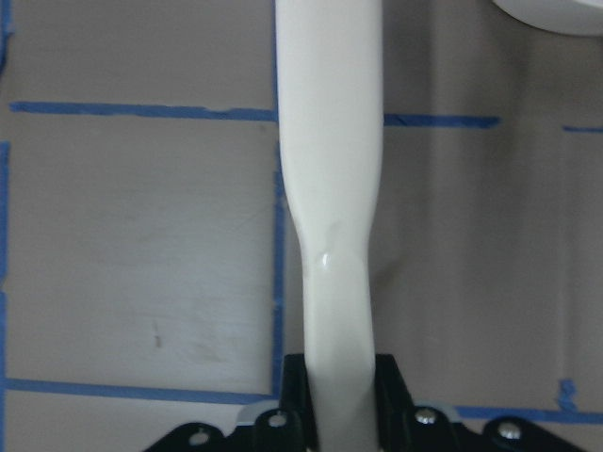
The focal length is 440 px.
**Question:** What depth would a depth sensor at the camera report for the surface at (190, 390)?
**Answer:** The depth is 37.4 cm.

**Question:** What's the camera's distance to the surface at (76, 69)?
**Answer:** Looks like 37.6 cm.

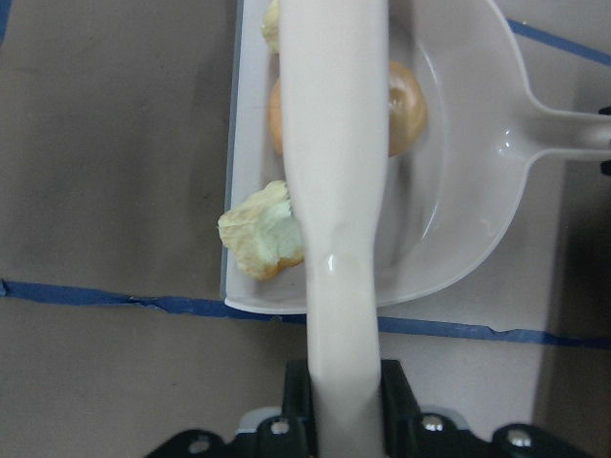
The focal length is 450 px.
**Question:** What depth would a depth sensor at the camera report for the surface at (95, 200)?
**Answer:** The depth is 25.4 cm.

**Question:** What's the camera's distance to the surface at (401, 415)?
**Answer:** Looks like 12.3 cm.

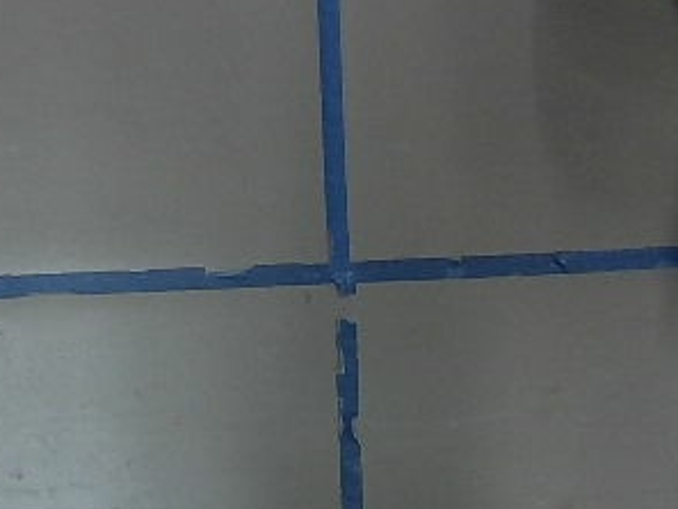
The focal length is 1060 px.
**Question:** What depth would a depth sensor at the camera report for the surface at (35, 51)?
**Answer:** The depth is 47.2 cm.

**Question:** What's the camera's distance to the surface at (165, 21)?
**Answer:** Looks like 48.0 cm.

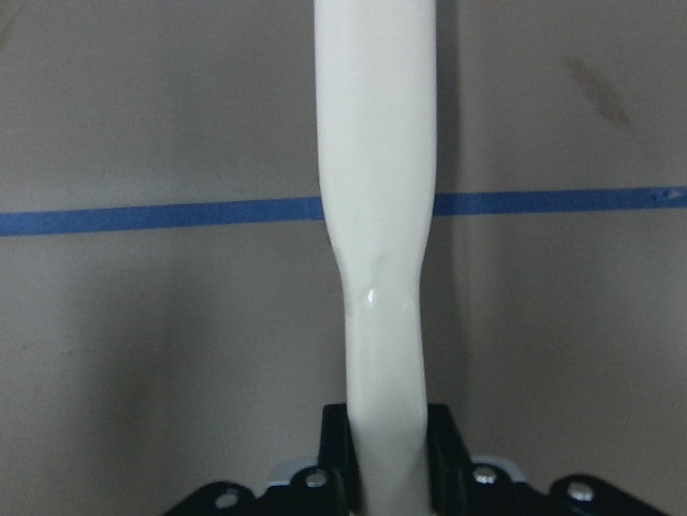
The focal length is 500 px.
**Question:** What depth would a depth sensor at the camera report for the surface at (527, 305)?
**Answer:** The depth is 23.1 cm.

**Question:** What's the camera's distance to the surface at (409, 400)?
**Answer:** Looks like 14.1 cm.

